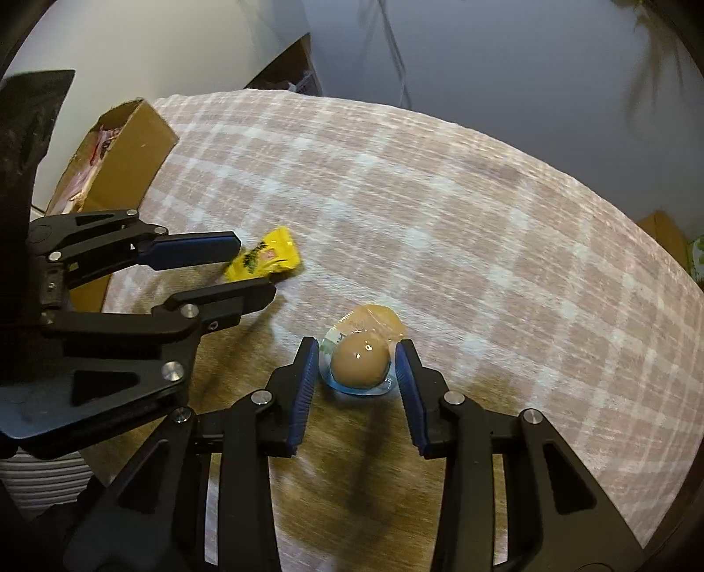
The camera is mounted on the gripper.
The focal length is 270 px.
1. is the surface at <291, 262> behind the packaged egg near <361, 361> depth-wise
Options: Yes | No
Yes
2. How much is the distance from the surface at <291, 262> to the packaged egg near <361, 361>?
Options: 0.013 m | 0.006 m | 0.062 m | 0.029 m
0.062 m
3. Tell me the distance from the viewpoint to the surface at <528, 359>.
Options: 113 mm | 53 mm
113 mm
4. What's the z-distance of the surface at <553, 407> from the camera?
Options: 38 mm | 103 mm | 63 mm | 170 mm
103 mm
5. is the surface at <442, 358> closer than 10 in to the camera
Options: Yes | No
Yes
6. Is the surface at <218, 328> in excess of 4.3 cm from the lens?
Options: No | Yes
Yes
